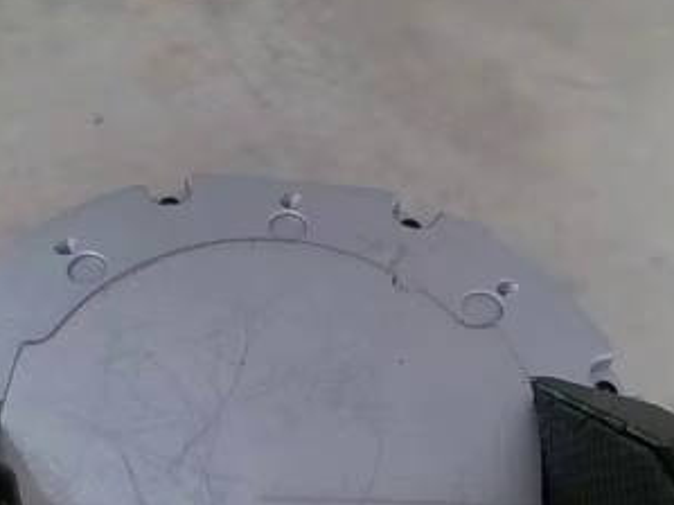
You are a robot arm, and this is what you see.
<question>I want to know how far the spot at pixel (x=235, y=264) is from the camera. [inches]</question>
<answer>4.3 inches</answer>
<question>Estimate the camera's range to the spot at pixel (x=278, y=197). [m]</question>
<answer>0.119 meters</answer>
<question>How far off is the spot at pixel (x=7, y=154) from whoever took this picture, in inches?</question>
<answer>6.2 inches</answer>
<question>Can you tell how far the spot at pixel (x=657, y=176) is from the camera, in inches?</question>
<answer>6.9 inches</answer>
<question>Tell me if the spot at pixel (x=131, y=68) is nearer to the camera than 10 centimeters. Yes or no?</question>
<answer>no</answer>
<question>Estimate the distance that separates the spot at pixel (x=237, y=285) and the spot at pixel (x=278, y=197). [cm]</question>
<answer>1.7 centimeters</answer>
